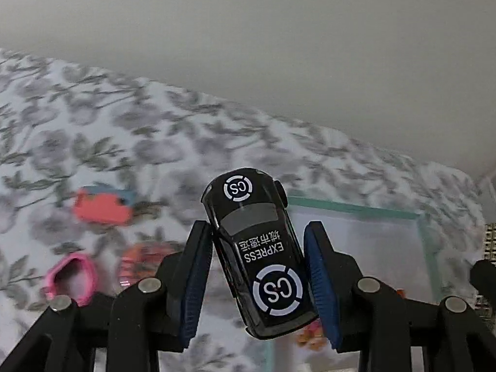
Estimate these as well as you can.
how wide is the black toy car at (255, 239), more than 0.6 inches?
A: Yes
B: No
A
